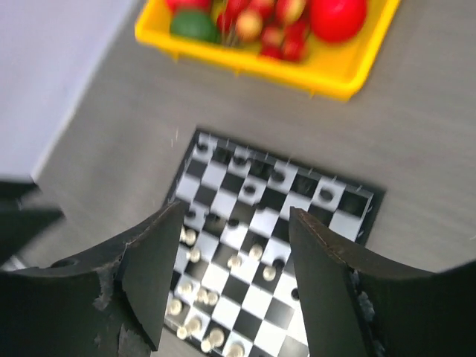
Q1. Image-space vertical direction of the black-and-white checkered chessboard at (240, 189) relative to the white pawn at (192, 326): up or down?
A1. up

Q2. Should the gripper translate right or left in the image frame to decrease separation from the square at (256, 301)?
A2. right

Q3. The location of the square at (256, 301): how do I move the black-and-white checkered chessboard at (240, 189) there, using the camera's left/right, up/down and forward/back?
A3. right: 2.0 centimetres, down: 14.0 centimetres, back: 3.8 centimetres

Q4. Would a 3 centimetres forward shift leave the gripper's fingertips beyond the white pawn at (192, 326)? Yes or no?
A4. yes

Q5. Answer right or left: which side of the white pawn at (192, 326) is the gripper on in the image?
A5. right

